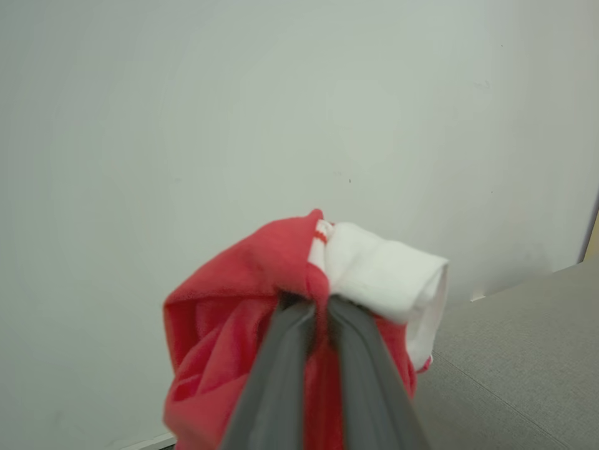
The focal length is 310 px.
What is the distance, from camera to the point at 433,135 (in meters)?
0.772

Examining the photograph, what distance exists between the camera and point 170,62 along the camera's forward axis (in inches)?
19.45

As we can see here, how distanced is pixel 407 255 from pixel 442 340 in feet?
1.839

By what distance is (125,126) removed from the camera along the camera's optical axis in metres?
0.488

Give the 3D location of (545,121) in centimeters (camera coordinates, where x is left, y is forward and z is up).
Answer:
(-81.9, 96.4, 34.7)

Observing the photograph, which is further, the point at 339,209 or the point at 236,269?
the point at 339,209

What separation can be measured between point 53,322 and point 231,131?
443 mm

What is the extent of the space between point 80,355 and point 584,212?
188.2 centimetres

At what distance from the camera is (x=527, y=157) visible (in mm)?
973

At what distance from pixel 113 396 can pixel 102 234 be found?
1.063 ft

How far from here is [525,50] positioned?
840mm

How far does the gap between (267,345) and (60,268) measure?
22.31 inches

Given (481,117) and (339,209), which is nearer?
(339,209)

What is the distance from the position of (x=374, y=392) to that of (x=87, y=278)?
58.7 cm

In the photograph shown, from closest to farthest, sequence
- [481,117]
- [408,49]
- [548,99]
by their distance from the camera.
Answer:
[408,49], [481,117], [548,99]

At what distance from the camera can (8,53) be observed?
40.8cm

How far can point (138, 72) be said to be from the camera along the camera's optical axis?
1.571 ft

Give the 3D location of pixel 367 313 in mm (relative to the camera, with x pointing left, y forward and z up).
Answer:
(-18, 80, -24)

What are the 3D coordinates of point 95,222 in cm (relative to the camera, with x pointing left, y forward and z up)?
(33.0, 50.0, 0.4)

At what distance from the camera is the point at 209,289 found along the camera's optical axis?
94mm

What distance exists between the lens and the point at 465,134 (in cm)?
82.0

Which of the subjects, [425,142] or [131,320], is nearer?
[131,320]

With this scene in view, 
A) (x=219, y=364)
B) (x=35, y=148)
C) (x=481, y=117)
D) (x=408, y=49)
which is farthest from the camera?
(x=481, y=117)
